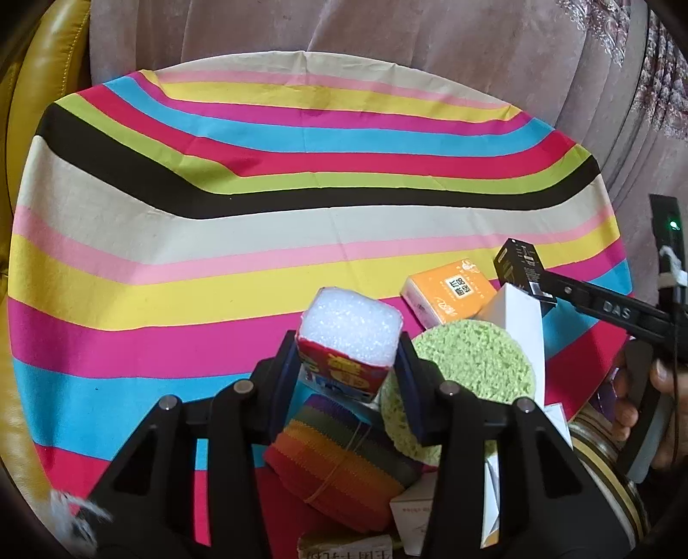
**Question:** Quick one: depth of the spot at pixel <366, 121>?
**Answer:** ~42.9cm

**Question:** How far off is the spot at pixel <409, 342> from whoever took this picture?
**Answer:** ~10.1cm

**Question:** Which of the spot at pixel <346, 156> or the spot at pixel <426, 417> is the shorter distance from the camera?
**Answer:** the spot at pixel <426, 417>

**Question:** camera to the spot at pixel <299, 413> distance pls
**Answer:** ~12.4cm

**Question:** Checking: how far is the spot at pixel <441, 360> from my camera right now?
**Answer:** ~11.7cm

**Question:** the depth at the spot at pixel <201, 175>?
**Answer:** ~25.4cm

